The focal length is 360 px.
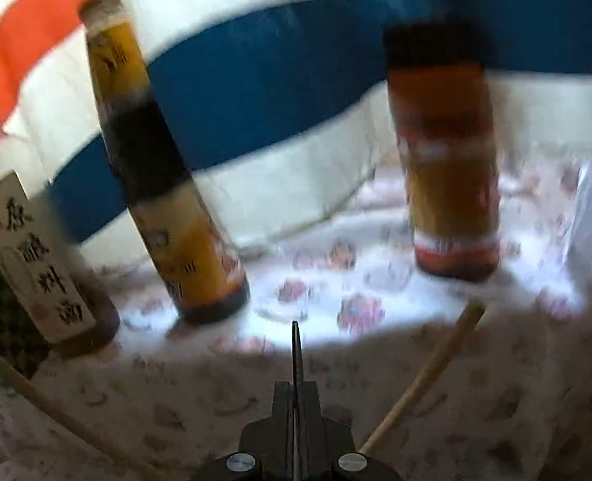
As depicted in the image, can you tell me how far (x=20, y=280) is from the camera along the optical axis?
8.54 inches

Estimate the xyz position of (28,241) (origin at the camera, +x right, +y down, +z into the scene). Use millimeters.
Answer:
(-195, -8, 209)

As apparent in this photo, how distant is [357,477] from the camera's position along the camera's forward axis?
0.064 meters

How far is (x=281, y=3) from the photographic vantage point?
0.436 feet

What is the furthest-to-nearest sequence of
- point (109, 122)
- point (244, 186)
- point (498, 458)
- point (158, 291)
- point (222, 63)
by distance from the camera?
1. point (158, 291)
2. point (498, 458)
3. point (109, 122)
4. point (244, 186)
5. point (222, 63)

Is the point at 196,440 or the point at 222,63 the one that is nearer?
the point at 222,63

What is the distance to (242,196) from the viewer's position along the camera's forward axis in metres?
0.166

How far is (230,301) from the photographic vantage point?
24.6 centimetres

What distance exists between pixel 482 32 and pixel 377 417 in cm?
24.5

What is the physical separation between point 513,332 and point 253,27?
212 millimetres

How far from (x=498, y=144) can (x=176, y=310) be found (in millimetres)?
246

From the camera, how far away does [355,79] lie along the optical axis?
174 millimetres

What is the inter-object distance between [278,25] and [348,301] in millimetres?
167

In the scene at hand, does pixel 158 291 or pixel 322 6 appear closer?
pixel 322 6

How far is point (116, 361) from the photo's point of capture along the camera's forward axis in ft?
0.767

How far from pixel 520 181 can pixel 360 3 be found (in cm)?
19.7

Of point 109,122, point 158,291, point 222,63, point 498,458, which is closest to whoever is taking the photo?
point 222,63

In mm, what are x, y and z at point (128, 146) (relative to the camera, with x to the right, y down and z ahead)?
(-101, -61, 196)

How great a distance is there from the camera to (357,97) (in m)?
0.178

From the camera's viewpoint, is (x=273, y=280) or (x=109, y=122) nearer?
(x=109, y=122)

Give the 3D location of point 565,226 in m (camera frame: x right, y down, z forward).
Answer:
(0.203, -0.020, 0.214)

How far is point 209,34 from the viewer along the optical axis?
0.431 ft

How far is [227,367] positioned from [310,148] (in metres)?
0.143
